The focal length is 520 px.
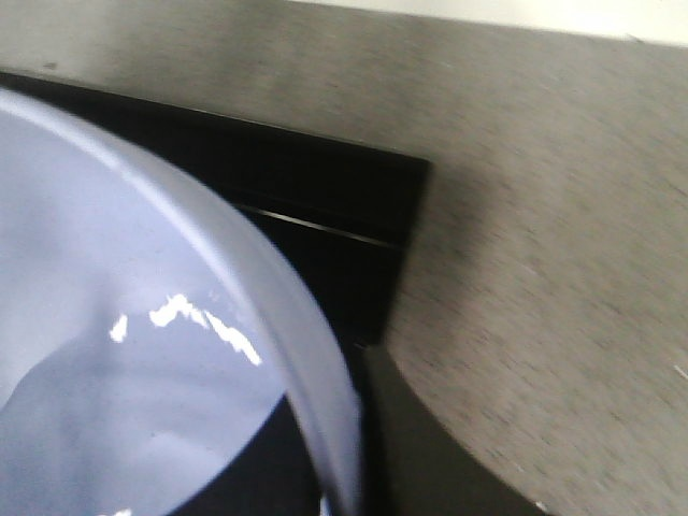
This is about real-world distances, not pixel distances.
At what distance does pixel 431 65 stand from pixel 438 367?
20.8 centimetres

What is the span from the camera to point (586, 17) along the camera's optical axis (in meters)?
0.351

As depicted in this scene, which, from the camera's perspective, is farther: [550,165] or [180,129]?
[180,129]

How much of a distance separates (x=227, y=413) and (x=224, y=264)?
8.1 centimetres

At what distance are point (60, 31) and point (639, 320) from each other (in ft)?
1.659

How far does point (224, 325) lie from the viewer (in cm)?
14.3

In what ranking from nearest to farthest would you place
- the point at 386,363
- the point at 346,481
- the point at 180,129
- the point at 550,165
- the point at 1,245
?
the point at 346,481
the point at 386,363
the point at 1,245
the point at 550,165
the point at 180,129

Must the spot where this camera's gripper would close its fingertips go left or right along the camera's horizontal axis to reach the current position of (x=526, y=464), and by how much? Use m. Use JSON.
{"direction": "right", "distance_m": 0.092}

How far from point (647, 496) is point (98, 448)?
25.3 cm

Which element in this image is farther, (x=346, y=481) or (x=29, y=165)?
(x=29, y=165)

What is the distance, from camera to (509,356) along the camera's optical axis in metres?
0.298

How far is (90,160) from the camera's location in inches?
4.59

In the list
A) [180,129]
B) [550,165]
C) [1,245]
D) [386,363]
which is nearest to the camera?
[386,363]

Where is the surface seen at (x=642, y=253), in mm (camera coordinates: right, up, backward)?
(167, -4, -302)

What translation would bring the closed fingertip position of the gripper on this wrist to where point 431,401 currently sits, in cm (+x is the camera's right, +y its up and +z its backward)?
(4.7, -5.6, -18.3)

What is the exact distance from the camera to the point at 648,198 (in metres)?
0.311

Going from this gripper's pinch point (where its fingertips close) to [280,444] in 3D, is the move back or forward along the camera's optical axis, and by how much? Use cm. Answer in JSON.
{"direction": "back", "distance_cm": 4.0}

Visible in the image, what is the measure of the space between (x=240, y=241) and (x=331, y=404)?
0.032 meters

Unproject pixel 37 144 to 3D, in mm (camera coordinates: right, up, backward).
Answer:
(-67, 22, -115)

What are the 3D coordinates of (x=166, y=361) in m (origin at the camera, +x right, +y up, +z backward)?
(-0.051, -0.032, -0.148)

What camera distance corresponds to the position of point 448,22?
1.240 ft

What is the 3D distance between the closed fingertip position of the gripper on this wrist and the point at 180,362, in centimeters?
5.7

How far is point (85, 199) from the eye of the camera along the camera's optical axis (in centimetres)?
12.9

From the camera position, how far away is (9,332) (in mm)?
147

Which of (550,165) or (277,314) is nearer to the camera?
(277,314)

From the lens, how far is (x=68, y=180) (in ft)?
0.410

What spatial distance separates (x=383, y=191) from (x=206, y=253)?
269 mm
